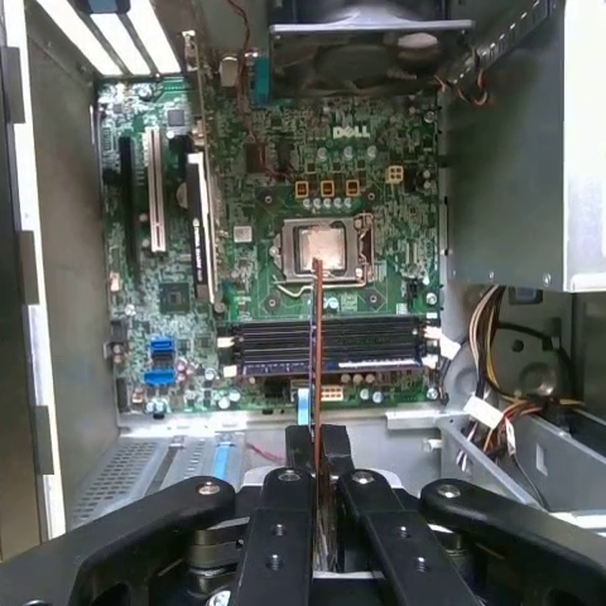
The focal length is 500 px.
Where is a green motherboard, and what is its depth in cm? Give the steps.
Position in the image: (327, 179)
Edge pixels: (106, 244), (437, 237)
Apparent size = sqrt((437 - 106)**2 + (244 - 237)**2) = 331 px
True size ~ 24.4 cm
Distance from the camera = focal length * true size / apparent size = 500 * 24.4 / 331 = 36.9 cm
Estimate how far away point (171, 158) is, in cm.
35.8
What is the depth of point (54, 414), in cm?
22.4
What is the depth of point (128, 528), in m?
0.095
